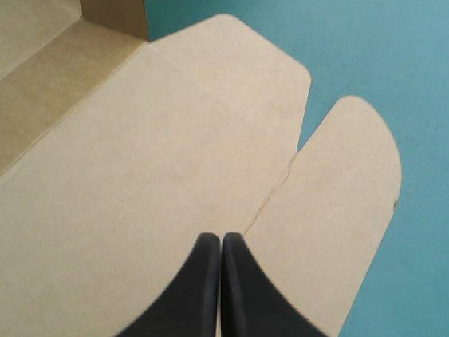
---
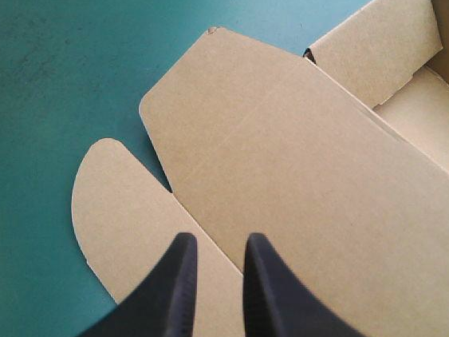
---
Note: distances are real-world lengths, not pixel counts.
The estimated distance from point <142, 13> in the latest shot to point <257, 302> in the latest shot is 49 centimeters.
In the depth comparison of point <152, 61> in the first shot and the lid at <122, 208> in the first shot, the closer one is the lid at <122, 208> in the first shot.
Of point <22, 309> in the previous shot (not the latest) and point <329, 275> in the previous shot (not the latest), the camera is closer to point <22, 309> in the previous shot (not the latest).
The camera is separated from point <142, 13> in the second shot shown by 51 centimeters.
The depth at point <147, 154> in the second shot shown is 42 centimeters.
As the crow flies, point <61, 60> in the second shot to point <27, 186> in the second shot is 16 centimeters.
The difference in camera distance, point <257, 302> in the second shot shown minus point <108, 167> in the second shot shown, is -30 centimeters.
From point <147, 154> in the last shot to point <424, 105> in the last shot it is 33 centimeters.
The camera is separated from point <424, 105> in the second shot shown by 47 centimeters.
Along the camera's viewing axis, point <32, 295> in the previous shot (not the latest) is 29 centimeters out.
